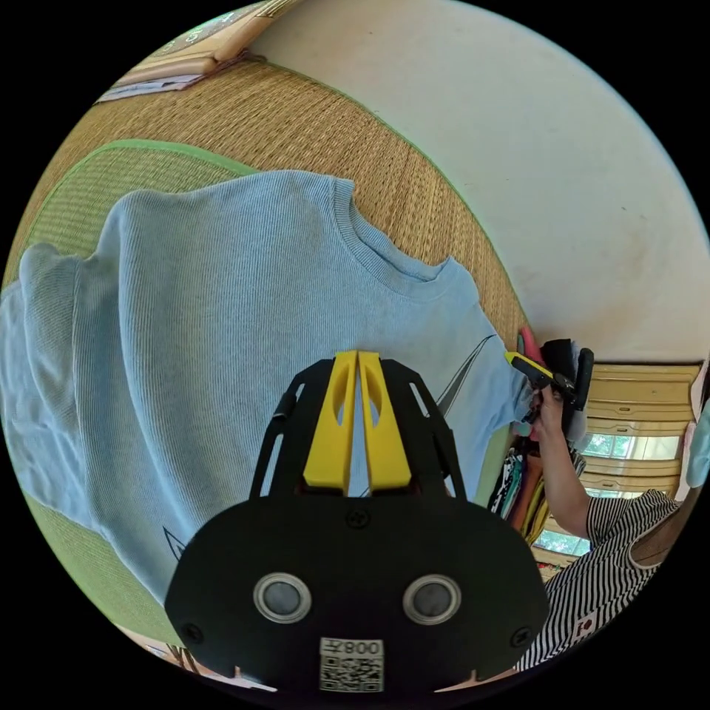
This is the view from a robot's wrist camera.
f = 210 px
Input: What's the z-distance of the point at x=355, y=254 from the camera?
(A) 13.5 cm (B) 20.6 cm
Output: (B) 20.6 cm
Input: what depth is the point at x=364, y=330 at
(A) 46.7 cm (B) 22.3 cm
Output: (B) 22.3 cm
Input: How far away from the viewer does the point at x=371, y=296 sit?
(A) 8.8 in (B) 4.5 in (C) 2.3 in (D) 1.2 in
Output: (A) 8.8 in
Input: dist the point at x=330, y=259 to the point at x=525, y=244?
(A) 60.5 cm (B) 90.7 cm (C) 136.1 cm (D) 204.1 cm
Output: (A) 60.5 cm
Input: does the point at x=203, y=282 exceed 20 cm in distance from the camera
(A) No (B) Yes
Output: (A) No
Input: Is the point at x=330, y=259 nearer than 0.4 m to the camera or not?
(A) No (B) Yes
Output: (B) Yes
